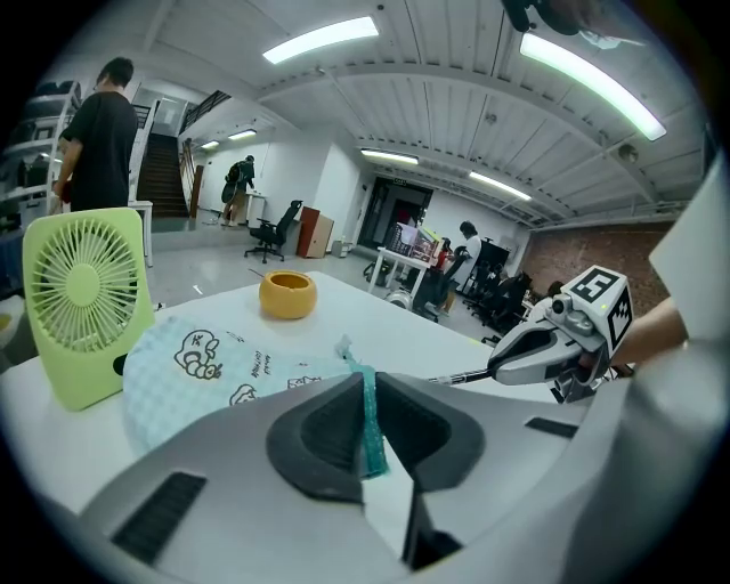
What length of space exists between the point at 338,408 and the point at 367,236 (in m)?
5.30

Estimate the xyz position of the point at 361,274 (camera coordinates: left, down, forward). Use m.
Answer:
(0.109, -0.350, 3.506)

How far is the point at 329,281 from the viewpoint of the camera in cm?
47.7

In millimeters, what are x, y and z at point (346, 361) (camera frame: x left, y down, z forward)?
(27, 93, 219)

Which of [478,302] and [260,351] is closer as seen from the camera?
[260,351]

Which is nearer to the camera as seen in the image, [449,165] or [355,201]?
[449,165]

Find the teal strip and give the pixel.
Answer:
[371, 416]

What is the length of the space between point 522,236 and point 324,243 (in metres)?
5.18

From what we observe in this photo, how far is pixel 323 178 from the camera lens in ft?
9.78

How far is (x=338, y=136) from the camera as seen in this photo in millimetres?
2716

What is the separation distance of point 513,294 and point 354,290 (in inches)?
103.58

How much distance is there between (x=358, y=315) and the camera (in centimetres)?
35.3

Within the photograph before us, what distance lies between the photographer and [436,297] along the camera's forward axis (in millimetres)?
2034

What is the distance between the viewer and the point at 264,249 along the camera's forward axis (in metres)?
2.66

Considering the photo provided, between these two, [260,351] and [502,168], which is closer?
[260,351]

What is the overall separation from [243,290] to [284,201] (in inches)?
151.07

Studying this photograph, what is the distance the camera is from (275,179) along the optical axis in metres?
3.22

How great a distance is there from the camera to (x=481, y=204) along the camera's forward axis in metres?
3.85
